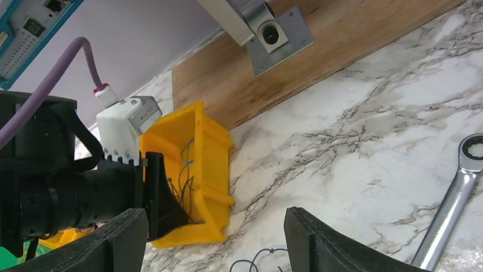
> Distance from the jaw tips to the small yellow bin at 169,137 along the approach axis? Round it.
0.29 metres
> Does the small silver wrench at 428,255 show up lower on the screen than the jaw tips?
Yes
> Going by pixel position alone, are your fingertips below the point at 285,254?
No
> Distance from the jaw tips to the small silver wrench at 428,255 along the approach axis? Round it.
0.04 metres
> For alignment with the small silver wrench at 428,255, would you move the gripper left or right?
Right
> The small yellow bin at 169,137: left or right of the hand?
Left
